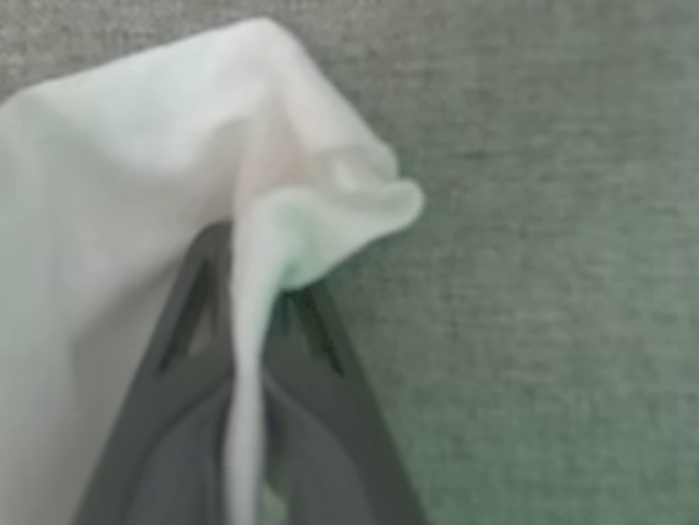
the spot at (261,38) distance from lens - 3.4 inches.
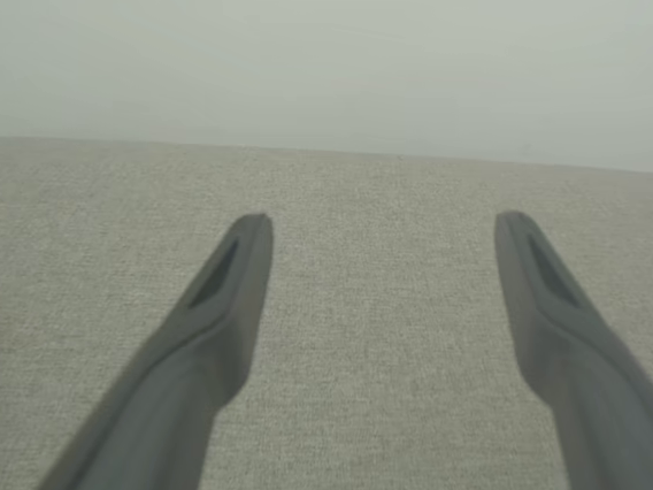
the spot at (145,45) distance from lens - 22.5 inches.
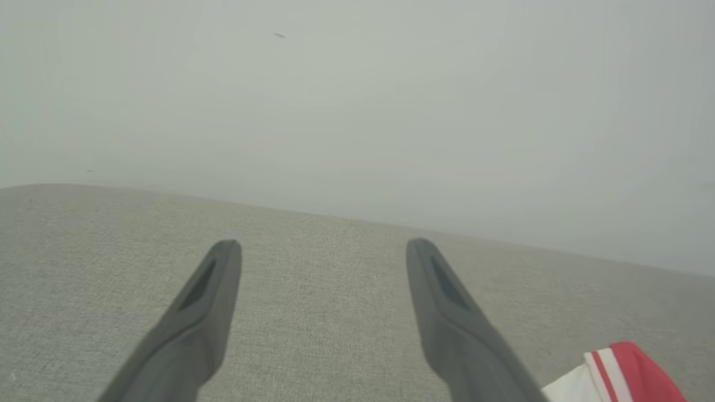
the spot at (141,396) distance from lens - 2.4 inches.
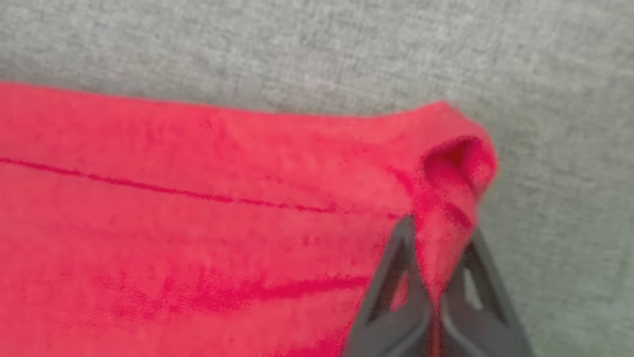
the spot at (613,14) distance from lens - 4.3 inches.
